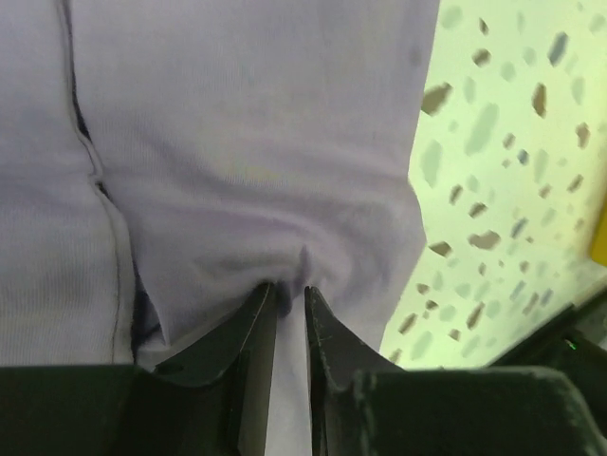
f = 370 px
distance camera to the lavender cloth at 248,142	119 mm
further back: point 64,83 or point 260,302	point 260,302
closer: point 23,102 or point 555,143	point 23,102
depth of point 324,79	129 mm
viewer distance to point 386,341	208 mm
